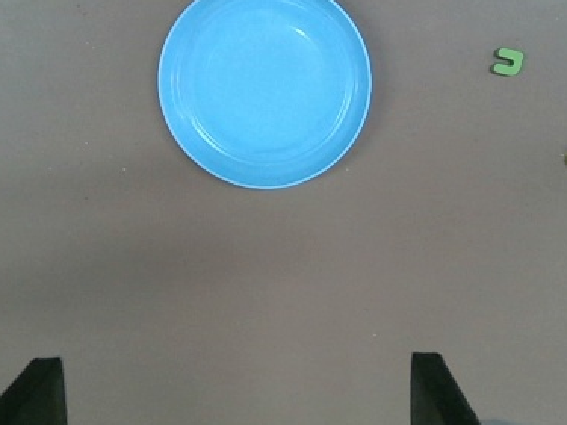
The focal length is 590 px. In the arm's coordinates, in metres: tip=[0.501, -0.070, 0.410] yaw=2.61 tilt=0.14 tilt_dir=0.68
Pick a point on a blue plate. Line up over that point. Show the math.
Blue plate: pixel (265, 82)
Where the gripper would land: (288, 119)
Offset right in the image: about -0.022 m
Offset up in the image: about 0.035 m
Image right, in the arm's axes = (cos(yaw), sin(yaw)) = (cos(2.61), sin(2.61)) = (-0.862, 0.507)
Image up, in the arm's axes = (-sin(yaw), cos(yaw)) = (-0.507, -0.862)
Move = offset right * image right + offset up * image up = -0.022 * (-0.862, 0.507) + 0.035 * (-0.507, -0.862) = (0.001, -0.041) m
Goal = tip + move = (0.501, -0.070) + (0.001, -0.041) = (0.502, -0.111) m
Length of the move = sqrt(0.001^2 + (-0.041)^2) = 0.041 m
Lined up before moving (within 0.02 m)? 0.041 >= 0.02, so no
